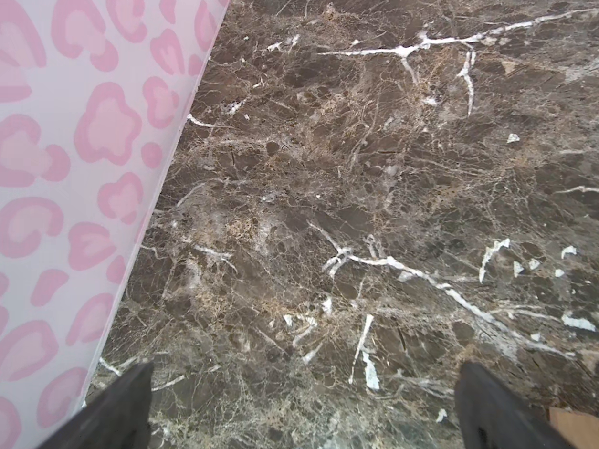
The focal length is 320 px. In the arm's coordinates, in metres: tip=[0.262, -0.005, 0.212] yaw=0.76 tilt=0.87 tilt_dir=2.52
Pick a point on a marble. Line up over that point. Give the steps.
Marble: at (483, 95)
Going straight down, the gripper lands at: (354, 350)
Offset right in the picture ≈ 0.142 m
Offset up in the picture ≈ 0.217 m
Picture right, in the arm's axes = (cos(yaw), sin(yaw)) = (cos(0.76), sin(0.76)) = (0.725, 0.689)
Picture up, in the arm's axes = (-sin(yaw), cos(yaw)) = (-0.689, 0.725)
Move = offset right * picture right + offset up * picture up = 0.142 * (0.725, 0.689) + 0.217 * (-0.689, 0.725) = (-0.047, 0.255) m
Target = tip + move = (0.262, -0.005) + (-0.047, 0.255) = (0.215, 0.250) m
Distance to move = sqrt((-0.047)^2 + 0.255^2) = 0.259 m
Lined up before moving (within 0.02 m)? 0.259 >= 0.02, so no
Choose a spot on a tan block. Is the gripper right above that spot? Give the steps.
Tan block: at (579, 427)
Going straight down, the gripper lands at: (354, 350)
Offset right in the picture ≈ 0.149 m
Offset up in the picture ≈ -0.044 m
Picture right, in the arm's axes = (cos(yaw), sin(yaw)) = (cos(0.76), sin(0.76)) = (0.725, 0.689)
Picture up, in the arm's axes = (-sin(yaw), cos(yaw)) = (-0.689, 0.725)
Move = offset right * picture right + offset up * picture up = 0.149 * (0.725, 0.689) + (-0.044) * (-0.689, 0.725) = (0.138, 0.071) m
Target = tip + move = (0.262, -0.005) + (0.138, 0.071) = (0.400, 0.066) m
Distance to move = sqrt(0.138^2 + 0.071^2) = 0.155 m
Lined up (within 0.02 m)? 0.155 >= 0.02, so no
